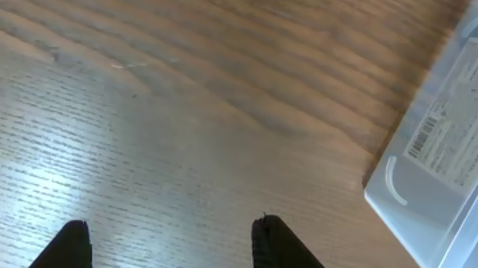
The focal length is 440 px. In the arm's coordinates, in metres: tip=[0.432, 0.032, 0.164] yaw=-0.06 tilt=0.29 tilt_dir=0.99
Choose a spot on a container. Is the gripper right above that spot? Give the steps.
Container: at (453, 210)
Going straight down, the gripper lands at: (150, 83)
Gap right in the picture: about 0.145 m
Gap up in the picture: about -0.050 m
Picture right, in the arm's axes = (cos(yaw), sin(yaw)) = (cos(-0.06), sin(-0.06)) = (0.998, -0.060)
Picture up, in the arm's axes = (-sin(yaw), cos(yaw)) = (0.060, 0.998)
Move = gap right * picture right + gap up * picture up = 0.145 * (0.998, -0.060) + (-0.050) * (0.060, 0.998) = (0.142, -0.059) m
Target = tip + move = (0.432, 0.032) + (0.142, -0.059) = (0.574, -0.027) m
Distance to move = sqrt(0.142^2 + (-0.059)^2) = 0.154 m
Lined up (within 0.02 m)? 0.154 >= 0.02, so no
